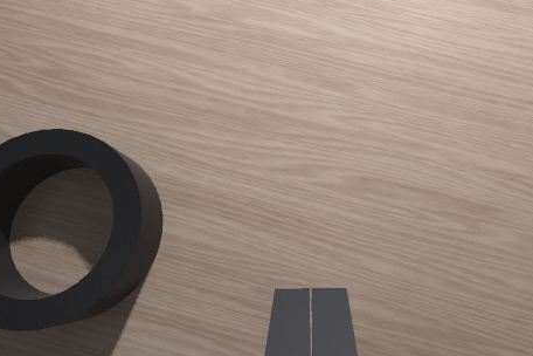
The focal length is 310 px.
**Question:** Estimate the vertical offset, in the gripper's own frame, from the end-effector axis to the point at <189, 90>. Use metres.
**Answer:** Up by 0.069 m

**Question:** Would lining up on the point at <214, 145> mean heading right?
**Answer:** No

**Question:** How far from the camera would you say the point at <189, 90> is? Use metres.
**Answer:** 0.202 m

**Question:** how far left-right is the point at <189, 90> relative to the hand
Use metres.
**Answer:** Left by 0.078 m

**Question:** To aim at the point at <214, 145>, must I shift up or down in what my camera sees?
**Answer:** Up

